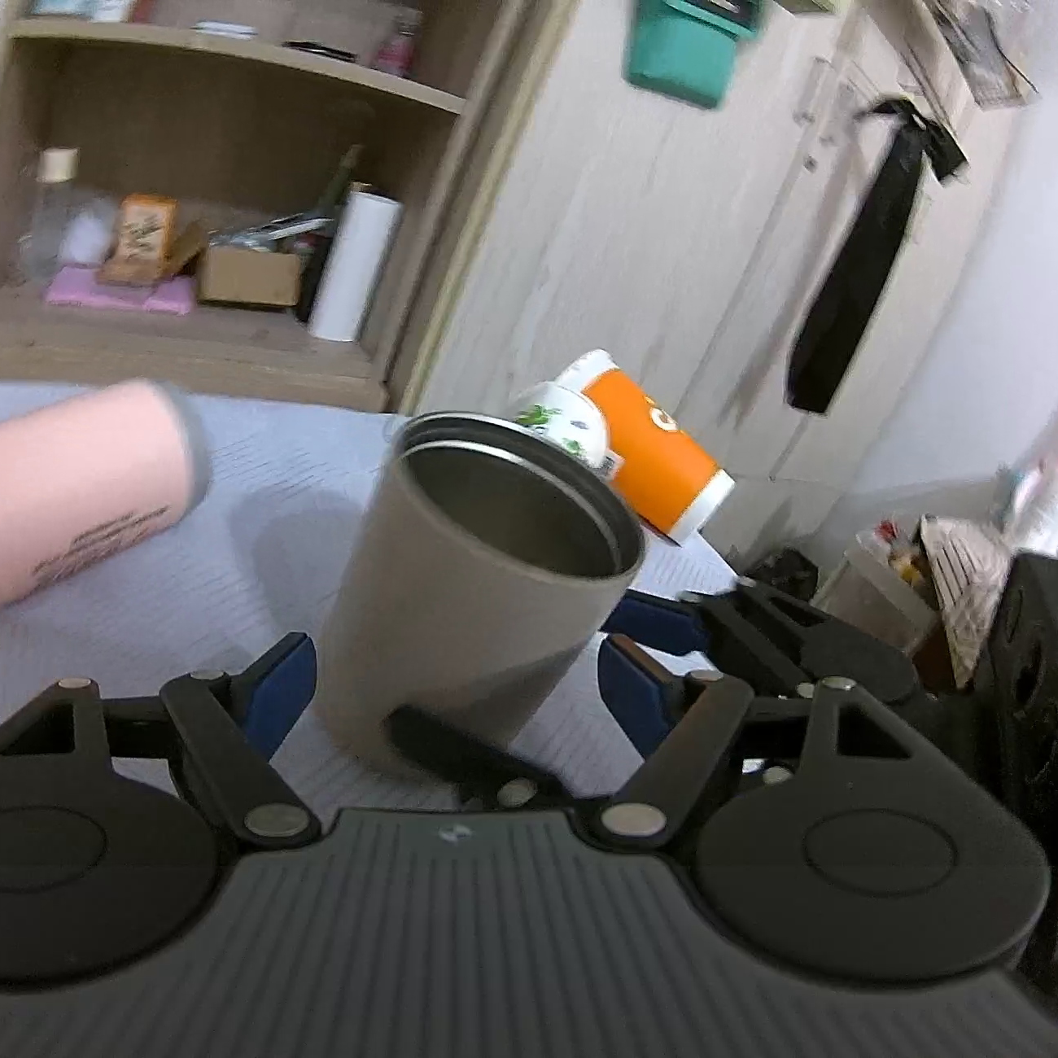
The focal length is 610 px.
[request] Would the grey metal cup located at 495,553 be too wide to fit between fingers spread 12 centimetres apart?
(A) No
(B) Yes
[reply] (A) No
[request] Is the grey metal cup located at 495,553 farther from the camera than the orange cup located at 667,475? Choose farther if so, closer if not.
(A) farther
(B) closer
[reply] (B) closer
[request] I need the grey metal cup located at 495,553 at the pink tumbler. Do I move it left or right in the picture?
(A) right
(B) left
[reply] (B) left
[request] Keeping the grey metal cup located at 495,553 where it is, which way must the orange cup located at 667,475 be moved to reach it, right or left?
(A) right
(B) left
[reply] (B) left
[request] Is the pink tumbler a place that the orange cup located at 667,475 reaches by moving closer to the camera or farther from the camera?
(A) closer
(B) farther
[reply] (A) closer
